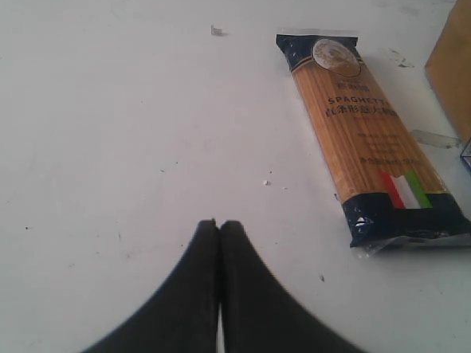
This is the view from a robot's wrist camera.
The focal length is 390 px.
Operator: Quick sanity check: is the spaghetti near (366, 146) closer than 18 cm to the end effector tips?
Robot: no
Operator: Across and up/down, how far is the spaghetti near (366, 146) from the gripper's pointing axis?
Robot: 13.4 cm right and 5.3 cm down
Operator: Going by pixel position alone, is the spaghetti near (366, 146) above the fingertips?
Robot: yes
